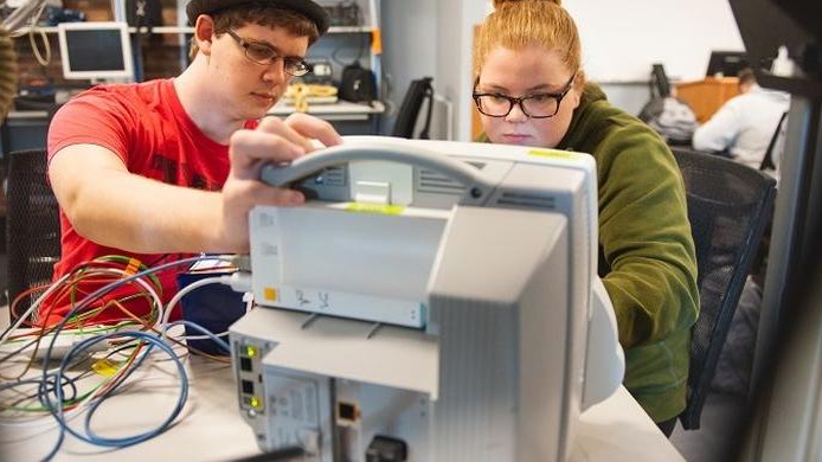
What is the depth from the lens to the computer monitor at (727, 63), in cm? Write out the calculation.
Opposite edges: (707, 63), (749, 64)
Real size parallel to the image plane ≈ 29.6 cm
Size in pixels = √((749 − 707)² + (64 − 63)²) = 42 px
Focal length ≈ 640 px
Depth = focal length × real size / size in pixels = 640 × 29.6 / 42 = 451.0 cm
